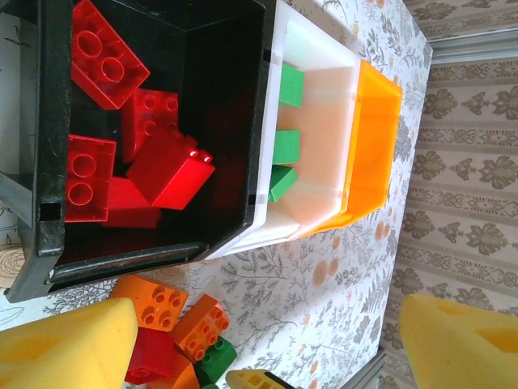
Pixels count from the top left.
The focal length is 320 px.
Question: To slide the orange brick at (x=159, y=303) toward the small green brick at (x=292, y=77), which way should I push it, left or right, from the camera's view?
Answer: right

Question: Which is horizontally closer to the image's right edge, the orange brick at (x=159, y=303) or the small green brick at (x=292, y=77)?
Answer: the small green brick

